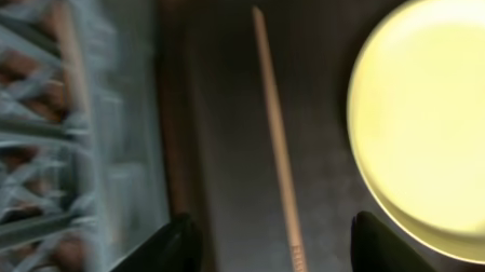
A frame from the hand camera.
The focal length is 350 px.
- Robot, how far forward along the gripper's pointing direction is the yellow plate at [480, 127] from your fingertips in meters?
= 0.15
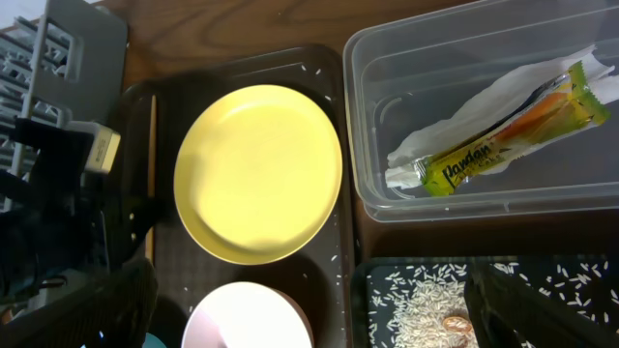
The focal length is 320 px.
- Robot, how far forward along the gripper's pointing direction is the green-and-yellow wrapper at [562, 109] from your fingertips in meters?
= 0.15
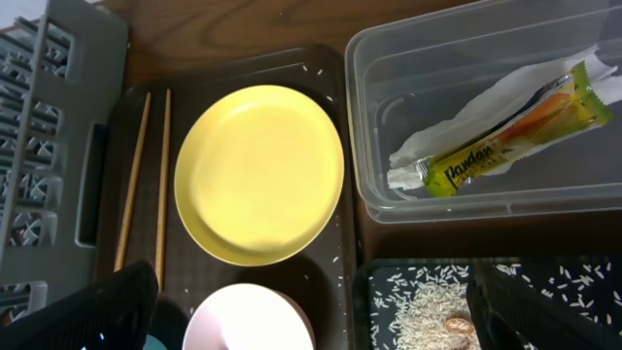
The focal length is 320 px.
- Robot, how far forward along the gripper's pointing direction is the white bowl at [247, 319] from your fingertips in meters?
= 0.15
